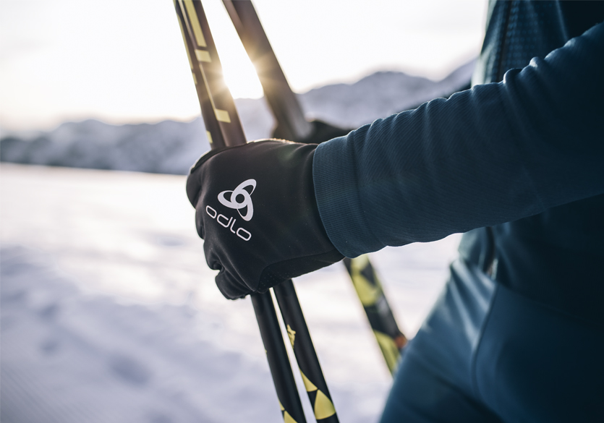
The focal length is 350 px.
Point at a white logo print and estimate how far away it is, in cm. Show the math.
Location: (242, 203)
Edges: (239, 215), (244, 181)
Apparent size = √((244 − 239)² + (215 − 181)²) = 34 px
Real size ≈ 2.5 cm
Depth = focal length × real size / apparent size = 350 × 2.5 / 34 = 25.7 cm
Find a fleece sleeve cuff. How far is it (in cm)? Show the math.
Location: (341, 197)
Edges: (328, 141), (356, 255)
Apparent size = √((356 − 328)² + (255 − 141)²) = 117 px
Real size ≈ 7.8 cm
Depth = focal length × real size / apparent size = 350 × 7.8 / 117 = 23.3 cm
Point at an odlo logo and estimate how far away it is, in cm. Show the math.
Location: (236, 206)
Edges: (229, 229), (244, 181)
Apparent size = √((244 − 229)² + (229 − 181)²) = 50 px
Real size ≈ 3.7 cm
Depth = focal length × real size / apparent size = 350 × 3.7 / 50 = 25.9 cm
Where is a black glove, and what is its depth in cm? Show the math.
Location: (259, 215)
Edges: (241, 145), (276, 284)
Apparent size = √((276 − 241)² + (284 − 145)²) = 143 px
Real size ≈ 10.4 cm
Depth = focal length × real size / apparent size = 350 × 10.4 / 143 = 25.5 cm
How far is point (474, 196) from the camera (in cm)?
20.4
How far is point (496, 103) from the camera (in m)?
0.195
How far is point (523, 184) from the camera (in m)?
0.194
